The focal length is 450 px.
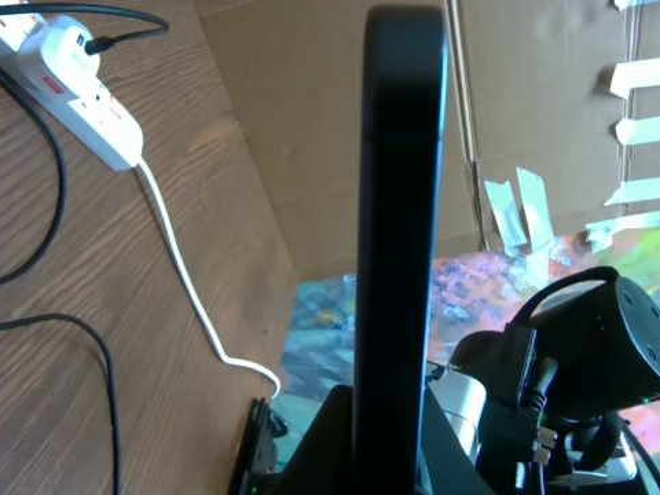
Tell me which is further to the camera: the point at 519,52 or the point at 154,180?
the point at 519,52

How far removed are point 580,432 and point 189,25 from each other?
2.592ft

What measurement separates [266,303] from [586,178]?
69.8cm

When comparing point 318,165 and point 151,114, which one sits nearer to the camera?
point 151,114

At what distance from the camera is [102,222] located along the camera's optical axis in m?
0.466

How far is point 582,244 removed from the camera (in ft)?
3.185

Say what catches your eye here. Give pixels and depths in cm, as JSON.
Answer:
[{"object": "phone", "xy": [403, 206], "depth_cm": 5.4}]

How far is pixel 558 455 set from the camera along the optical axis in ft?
0.822

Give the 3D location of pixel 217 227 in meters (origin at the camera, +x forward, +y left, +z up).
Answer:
(0.716, 0.174, 0.031)

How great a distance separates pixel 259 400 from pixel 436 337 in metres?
0.582

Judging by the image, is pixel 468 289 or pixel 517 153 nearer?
pixel 517 153

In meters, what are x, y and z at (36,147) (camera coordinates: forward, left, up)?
(0.406, 0.255, 0.087)

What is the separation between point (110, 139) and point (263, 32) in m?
0.445

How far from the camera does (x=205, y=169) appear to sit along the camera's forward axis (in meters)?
0.712

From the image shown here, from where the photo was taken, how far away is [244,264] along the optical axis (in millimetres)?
780

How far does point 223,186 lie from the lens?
30.03 inches

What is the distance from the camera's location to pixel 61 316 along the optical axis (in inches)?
15.43

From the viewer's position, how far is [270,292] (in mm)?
878
